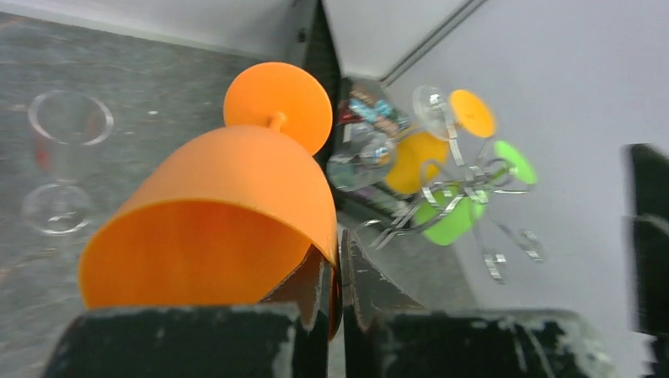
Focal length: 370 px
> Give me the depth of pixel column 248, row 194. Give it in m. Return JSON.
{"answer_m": 0.105}
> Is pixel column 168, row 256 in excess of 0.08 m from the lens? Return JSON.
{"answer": true}
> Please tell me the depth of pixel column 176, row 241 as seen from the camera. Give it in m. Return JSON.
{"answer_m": 0.158}
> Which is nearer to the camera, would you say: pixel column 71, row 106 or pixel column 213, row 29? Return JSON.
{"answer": "pixel column 71, row 106"}
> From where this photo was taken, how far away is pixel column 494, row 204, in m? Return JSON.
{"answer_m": 0.867}
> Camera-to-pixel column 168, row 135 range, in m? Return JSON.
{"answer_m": 0.575}
